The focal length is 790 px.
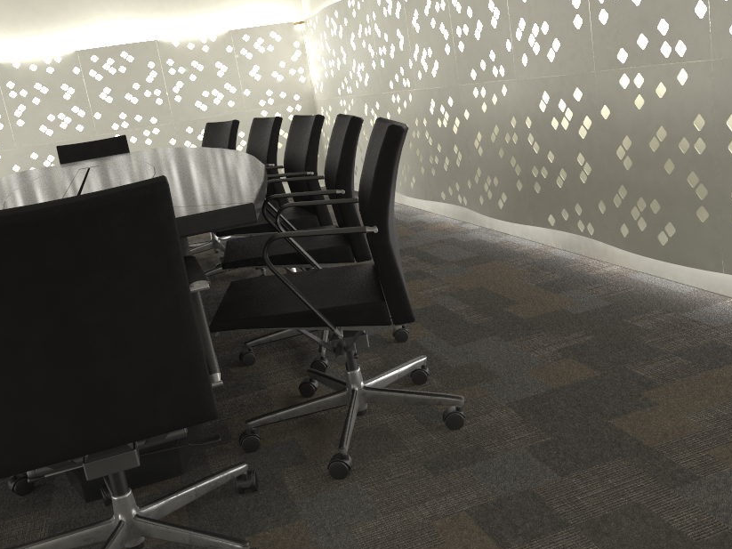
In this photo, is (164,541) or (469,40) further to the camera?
(469,40)

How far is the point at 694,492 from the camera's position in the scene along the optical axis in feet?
4.92

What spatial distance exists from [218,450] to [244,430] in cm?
11

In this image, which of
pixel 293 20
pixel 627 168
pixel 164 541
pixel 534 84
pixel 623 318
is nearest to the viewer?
pixel 164 541

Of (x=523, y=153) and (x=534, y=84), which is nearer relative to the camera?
(x=534, y=84)

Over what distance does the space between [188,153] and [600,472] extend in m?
2.57

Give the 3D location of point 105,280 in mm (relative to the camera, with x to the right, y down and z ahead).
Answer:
(-431, 10, 1319)

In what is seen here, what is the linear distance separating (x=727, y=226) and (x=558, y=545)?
137 cm

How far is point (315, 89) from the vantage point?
6.86 meters

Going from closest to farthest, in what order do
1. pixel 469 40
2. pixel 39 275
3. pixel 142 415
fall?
pixel 39 275 → pixel 142 415 → pixel 469 40

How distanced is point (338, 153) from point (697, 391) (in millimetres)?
1357

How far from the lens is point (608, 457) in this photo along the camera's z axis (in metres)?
1.68

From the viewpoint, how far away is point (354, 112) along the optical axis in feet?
18.9

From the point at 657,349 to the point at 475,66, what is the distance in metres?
1.99

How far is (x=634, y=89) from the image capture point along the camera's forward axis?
2.67 metres

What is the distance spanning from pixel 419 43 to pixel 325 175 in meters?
1.82

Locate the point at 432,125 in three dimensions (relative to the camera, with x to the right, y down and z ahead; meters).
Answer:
(0.37, -0.83, 4.37)

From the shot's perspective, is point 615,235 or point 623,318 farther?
point 615,235

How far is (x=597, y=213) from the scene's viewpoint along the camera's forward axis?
3.04 metres

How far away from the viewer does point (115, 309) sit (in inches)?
52.9

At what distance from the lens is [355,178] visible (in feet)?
19.8

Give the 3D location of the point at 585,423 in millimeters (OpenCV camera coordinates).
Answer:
(518, 350, 1848)

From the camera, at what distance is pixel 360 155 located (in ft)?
19.1
